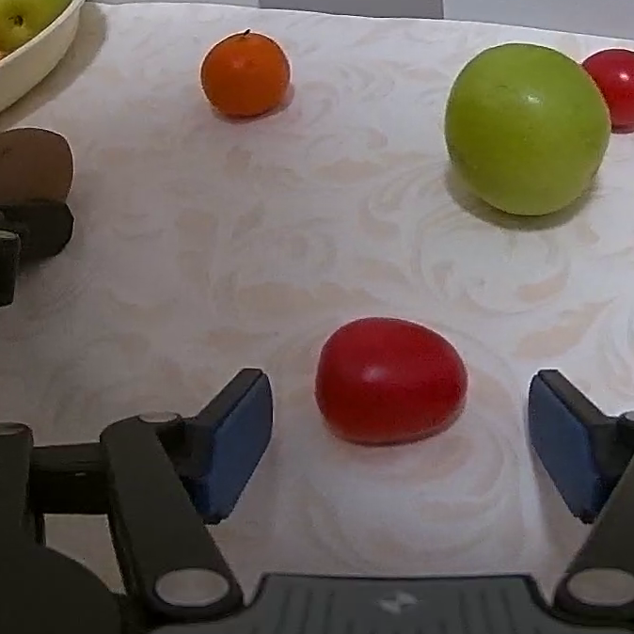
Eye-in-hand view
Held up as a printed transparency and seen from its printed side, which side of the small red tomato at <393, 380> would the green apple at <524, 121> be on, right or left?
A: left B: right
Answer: B
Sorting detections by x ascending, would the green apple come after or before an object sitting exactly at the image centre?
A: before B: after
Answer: B
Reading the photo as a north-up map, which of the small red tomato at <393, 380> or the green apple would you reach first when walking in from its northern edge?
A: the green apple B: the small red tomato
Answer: A
